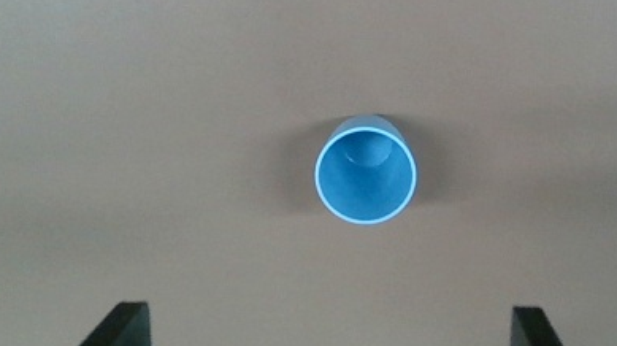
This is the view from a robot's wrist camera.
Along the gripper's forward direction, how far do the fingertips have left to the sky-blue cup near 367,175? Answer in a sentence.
For the fingertips to be even with the sky-blue cup near 367,175, the arm must advance 40 cm.
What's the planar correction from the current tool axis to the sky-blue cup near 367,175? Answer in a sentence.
To line the gripper up with the sky-blue cup near 367,175 in its own frame, it should move 1 cm right and 6 cm down.
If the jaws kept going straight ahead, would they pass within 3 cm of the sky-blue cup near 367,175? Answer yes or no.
No.
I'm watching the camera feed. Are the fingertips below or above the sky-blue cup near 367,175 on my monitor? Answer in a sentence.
In the image, the fingertips are below the sky-blue cup near 367,175.
